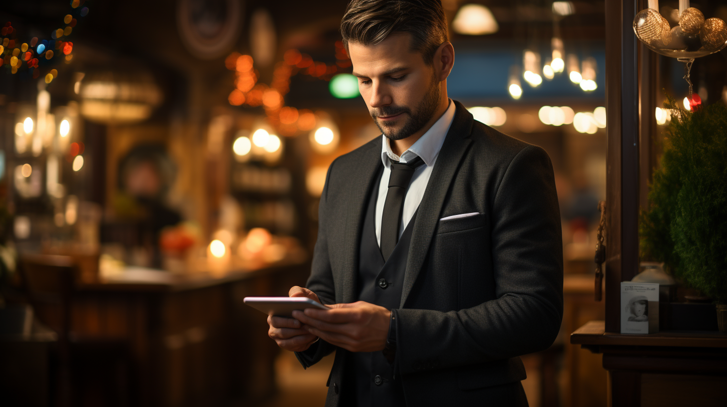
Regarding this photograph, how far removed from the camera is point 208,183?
24.5 feet

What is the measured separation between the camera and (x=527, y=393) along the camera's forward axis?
524cm

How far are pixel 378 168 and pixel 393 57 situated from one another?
341 mm

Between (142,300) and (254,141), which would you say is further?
(254,141)

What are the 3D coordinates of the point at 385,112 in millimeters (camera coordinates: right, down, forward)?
(52, -210, 1474)

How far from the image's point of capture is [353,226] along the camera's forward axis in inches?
62.4

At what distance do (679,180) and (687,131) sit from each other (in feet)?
0.45

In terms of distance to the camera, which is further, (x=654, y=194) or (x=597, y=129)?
(x=597, y=129)

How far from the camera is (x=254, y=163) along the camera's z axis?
9.38 m

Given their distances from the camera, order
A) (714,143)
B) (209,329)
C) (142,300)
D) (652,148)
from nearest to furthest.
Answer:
(714,143) → (652,148) → (142,300) → (209,329)

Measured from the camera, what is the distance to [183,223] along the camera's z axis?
7250 millimetres

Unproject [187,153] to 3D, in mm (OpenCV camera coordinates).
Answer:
(-2007, -572, 7242)

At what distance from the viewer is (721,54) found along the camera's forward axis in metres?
3.35

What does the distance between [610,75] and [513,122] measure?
9.52 metres

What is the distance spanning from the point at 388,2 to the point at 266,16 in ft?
18.9

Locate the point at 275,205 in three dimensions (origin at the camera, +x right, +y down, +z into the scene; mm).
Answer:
(-1400, 36, 10094)

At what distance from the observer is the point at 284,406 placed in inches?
197

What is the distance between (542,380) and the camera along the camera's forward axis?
3.95m

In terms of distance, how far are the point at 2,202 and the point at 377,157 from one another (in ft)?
7.87

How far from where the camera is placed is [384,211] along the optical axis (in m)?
1.56

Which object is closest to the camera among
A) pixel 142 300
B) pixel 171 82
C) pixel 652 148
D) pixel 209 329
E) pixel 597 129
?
pixel 652 148

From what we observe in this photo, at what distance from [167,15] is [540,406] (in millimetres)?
4736

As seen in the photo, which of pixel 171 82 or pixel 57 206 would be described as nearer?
pixel 57 206
